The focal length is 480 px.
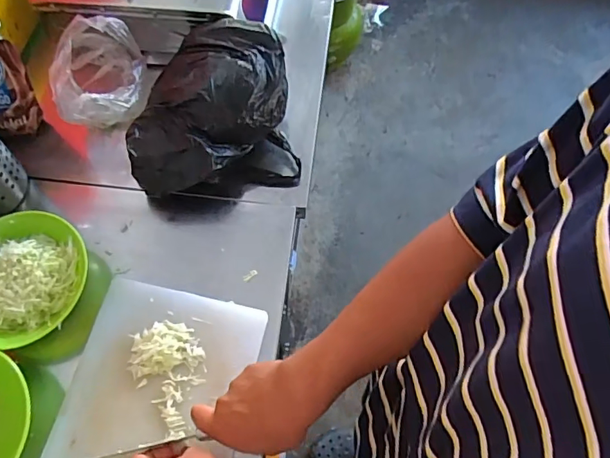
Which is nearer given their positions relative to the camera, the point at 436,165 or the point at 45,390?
the point at 45,390

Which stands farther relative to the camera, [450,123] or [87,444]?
[450,123]

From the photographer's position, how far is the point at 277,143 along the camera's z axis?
27.36 inches

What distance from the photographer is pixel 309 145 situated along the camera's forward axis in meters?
0.731

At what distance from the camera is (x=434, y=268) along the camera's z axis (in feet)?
1.333

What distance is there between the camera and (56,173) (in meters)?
0.765

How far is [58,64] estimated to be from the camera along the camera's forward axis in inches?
25.95

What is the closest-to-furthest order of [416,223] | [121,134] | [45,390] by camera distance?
[45,390] → [121,134] → [416,223]

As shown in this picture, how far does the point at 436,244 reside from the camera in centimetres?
41.0

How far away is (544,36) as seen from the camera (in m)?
1.907

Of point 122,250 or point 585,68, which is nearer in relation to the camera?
point 122,250

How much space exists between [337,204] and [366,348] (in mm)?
1132

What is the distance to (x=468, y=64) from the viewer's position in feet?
5.963

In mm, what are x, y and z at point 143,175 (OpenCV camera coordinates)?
(-209, -69, 605)

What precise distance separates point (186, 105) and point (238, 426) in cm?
38.9

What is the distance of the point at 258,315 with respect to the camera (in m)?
0.599

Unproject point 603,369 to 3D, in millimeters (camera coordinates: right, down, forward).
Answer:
(131, 62, 229)

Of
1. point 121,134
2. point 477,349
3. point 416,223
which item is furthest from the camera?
point 416,223

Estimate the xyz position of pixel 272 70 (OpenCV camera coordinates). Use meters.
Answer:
(-0.044, -0.210, 0.639)

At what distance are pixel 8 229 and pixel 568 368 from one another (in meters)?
0.601

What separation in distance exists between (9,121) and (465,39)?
1.686 metres

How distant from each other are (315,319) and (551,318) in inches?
44.57

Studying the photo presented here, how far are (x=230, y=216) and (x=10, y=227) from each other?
0.281 metres
